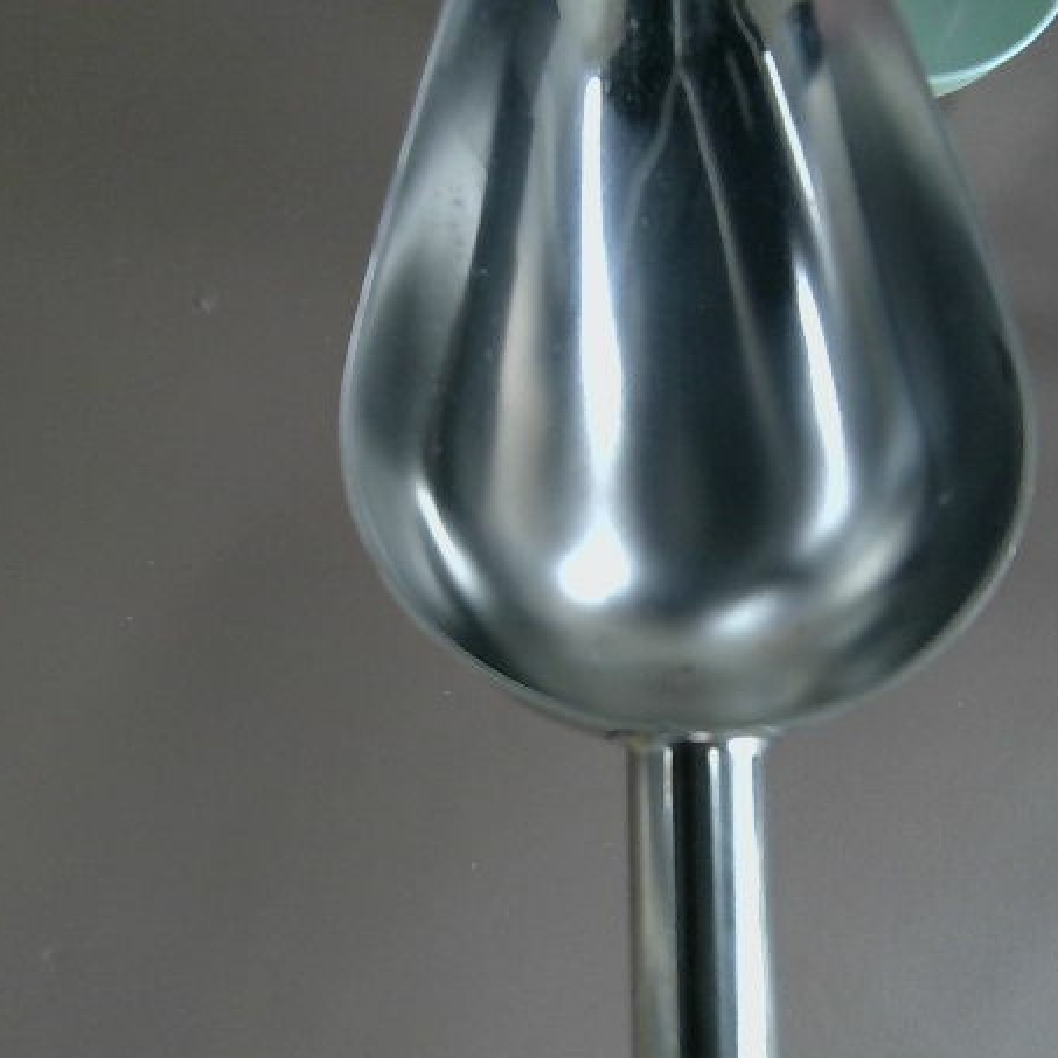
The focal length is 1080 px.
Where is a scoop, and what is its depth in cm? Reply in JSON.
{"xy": [685, 351], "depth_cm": 14.2}
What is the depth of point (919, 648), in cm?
15.0
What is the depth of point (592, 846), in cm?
38.4
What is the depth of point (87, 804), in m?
0.370
